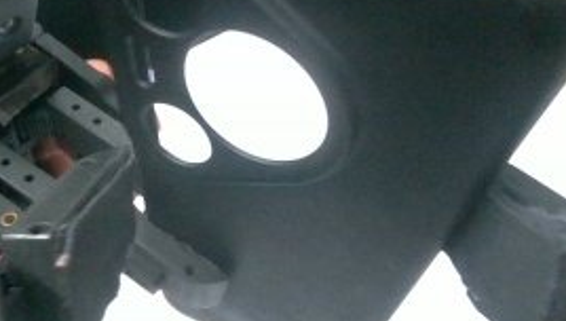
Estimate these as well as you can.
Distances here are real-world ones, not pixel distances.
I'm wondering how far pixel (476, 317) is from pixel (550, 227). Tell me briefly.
Straight line: 22.0 cm.
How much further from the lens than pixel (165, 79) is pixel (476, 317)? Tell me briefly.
16.3 cm, approximately.
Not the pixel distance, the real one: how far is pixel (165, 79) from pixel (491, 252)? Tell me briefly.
Estimated: 7.6 cm.
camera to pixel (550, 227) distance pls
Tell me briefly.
I'd say 7.4 cm.
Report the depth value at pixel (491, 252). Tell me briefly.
I'd say 8.3 cm.
